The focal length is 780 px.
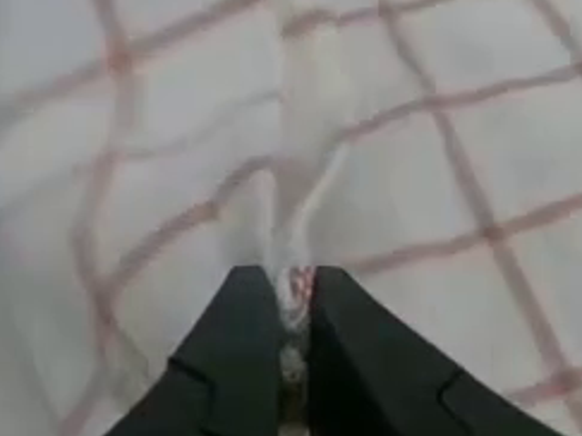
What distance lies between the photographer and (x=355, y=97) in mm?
311

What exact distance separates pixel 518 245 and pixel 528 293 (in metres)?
0.018

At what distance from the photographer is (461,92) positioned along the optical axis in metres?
0.314

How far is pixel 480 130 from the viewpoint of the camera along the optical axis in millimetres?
304

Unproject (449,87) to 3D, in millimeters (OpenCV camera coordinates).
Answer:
(63, -53, 314)

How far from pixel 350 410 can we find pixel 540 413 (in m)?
0.187

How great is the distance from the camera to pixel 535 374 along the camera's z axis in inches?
10.07

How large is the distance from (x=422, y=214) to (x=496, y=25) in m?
0.101

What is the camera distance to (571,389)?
25.4 cm

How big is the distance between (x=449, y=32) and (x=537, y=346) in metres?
0.138

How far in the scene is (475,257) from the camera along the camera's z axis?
27.7 centimetres

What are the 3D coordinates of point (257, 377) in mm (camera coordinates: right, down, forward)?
(-3, 15, 73)

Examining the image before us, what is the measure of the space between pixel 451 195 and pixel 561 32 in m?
0.097

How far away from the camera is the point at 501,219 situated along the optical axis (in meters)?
0.285

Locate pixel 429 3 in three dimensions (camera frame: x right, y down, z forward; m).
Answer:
(0.060, -0.094, 0.339)

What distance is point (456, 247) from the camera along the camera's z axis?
27.8cm

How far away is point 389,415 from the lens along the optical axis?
0.069m
